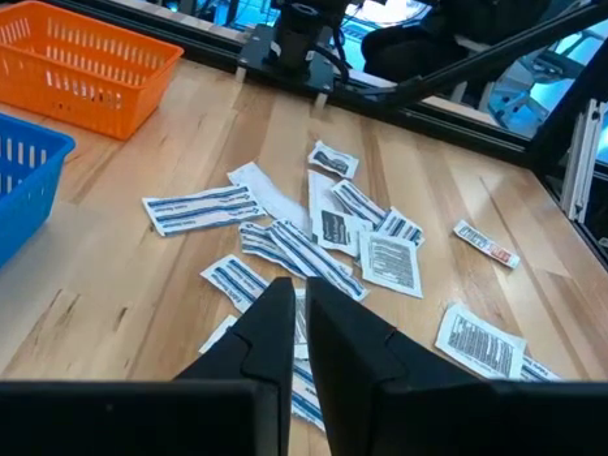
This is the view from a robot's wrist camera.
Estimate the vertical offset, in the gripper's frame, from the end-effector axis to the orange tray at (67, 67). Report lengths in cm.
6.0 up
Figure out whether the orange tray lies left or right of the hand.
left
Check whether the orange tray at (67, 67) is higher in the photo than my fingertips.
yes
